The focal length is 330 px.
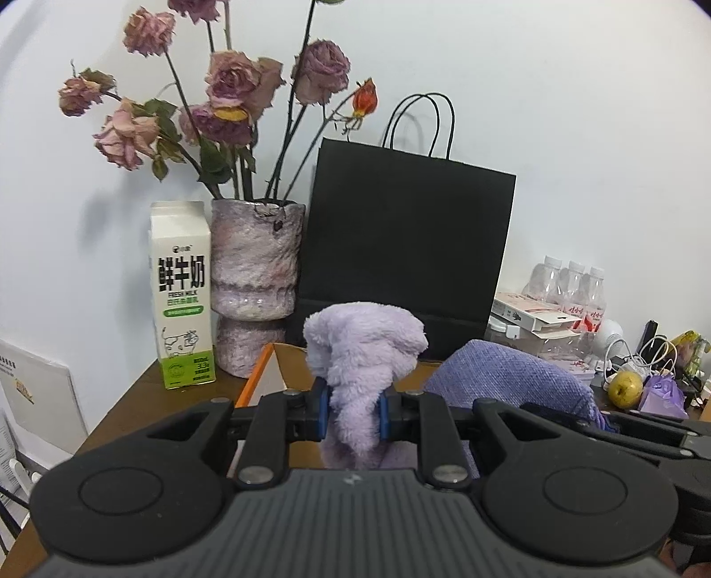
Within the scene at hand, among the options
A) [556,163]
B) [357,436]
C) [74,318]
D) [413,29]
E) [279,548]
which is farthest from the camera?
[74,318]

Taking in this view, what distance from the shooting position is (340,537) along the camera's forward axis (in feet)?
0.141

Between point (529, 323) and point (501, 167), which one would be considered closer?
point (529, 323)

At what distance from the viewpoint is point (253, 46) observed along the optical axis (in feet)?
1.321

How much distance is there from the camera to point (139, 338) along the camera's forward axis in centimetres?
53.5

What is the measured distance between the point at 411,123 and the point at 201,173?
0.315 meters

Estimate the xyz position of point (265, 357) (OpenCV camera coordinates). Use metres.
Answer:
(-0.100, 0.070, 0.365)

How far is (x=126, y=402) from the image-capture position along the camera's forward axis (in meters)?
0.325

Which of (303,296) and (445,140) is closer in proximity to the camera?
(303,296)

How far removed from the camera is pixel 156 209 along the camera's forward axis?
0.334 meters

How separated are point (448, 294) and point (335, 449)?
12.94 inches

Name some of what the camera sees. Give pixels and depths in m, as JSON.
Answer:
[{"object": "milk carton", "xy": [185, 298], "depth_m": 0.357}, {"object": "yellow pear", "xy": [625, 389], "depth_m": 0.420}, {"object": "fluffy lilac towel", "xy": [362, 351], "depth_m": 0.119}]

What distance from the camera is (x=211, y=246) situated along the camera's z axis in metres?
0.385

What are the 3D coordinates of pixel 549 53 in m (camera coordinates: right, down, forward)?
(0.362, -0.449, 0.409)

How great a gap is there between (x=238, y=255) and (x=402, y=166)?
223mm

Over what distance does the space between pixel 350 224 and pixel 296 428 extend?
0.321 meters

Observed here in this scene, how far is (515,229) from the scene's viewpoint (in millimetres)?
510

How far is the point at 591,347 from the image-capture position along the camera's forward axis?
531mm
